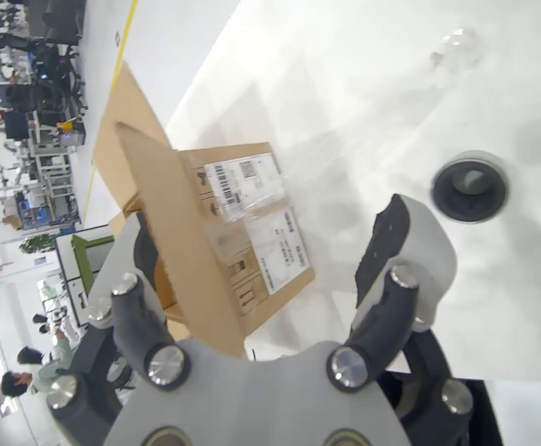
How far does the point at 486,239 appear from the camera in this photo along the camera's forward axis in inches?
9.15

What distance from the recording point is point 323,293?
40.8 cm

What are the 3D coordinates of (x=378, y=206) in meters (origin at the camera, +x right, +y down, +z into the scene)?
(0.134, -0.020, 0.302)

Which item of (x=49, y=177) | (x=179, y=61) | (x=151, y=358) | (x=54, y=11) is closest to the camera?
(x=151, y=358)

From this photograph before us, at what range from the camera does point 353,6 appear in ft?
0.79

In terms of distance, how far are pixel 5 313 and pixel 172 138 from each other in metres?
7.32

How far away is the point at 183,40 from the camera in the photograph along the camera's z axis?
57.66 inches

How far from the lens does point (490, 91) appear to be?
0.19 m

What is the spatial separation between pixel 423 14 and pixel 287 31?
17.3cm

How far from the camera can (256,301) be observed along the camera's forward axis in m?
0.31

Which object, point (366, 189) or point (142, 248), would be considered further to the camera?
point (366, 189)

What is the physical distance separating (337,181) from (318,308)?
22.5 centimetres

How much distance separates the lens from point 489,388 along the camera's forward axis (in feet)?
1.48

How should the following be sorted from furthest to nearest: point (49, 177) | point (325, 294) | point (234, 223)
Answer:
point (49, 177), point (325, 294), point (234, 223)

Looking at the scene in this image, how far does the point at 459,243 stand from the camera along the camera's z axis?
0.25 m

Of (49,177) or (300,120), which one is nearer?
(300,120)

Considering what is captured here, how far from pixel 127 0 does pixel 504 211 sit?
298.6 centimetres

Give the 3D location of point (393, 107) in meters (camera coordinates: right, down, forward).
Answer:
(0.136, -0.128, 0.253)

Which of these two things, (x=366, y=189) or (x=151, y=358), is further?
(x=366, y=189)

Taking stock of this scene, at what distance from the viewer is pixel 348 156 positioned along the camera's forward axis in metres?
0.31

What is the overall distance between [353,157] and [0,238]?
25.455 feet

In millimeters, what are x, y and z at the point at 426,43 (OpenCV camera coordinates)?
(155, -176, 212)

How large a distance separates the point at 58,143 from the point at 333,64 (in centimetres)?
540.6
